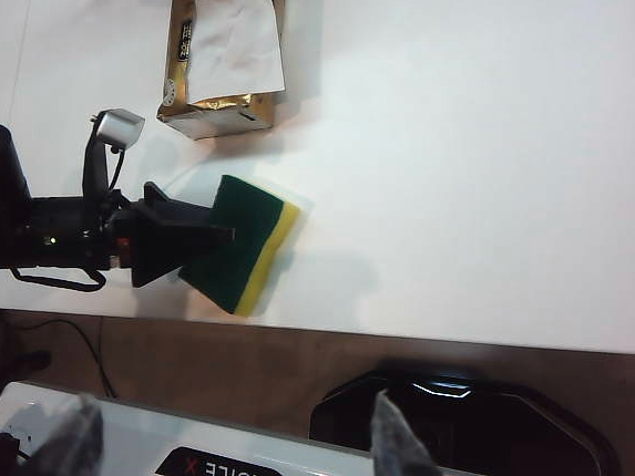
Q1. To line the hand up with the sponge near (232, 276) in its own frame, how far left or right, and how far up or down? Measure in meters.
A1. The in-plane displacement from the gripper axis to the sponge near (232, 276) amounts to 0.042 m left and 0.184 m down.

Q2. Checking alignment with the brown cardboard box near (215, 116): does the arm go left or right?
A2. For the brown cardboard box near (215, 116), it's left.

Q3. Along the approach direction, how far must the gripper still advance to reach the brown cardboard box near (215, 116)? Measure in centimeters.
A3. 35.9 cm more.

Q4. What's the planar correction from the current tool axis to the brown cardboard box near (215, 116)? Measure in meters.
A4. Move the gripper 0.062 m left and 0.082 m down.

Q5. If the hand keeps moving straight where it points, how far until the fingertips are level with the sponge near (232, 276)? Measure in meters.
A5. 0.263 m or so.

